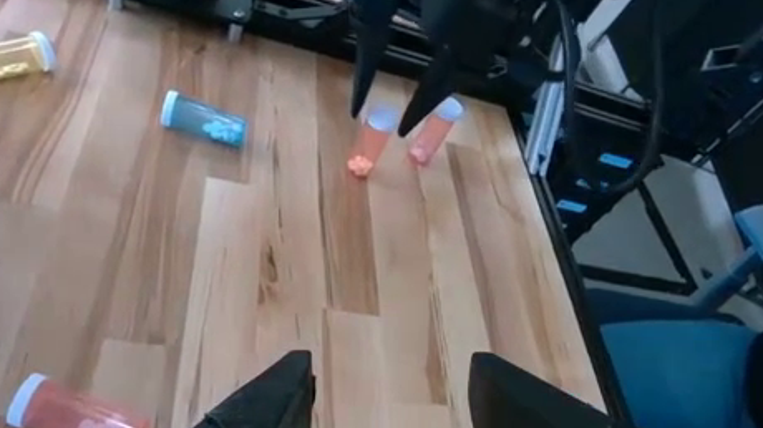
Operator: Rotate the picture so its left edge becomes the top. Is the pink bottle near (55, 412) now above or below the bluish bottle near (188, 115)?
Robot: above
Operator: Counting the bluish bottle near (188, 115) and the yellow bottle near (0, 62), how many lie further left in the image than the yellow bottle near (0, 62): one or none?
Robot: none
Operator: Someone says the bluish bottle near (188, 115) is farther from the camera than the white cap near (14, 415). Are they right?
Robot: yes
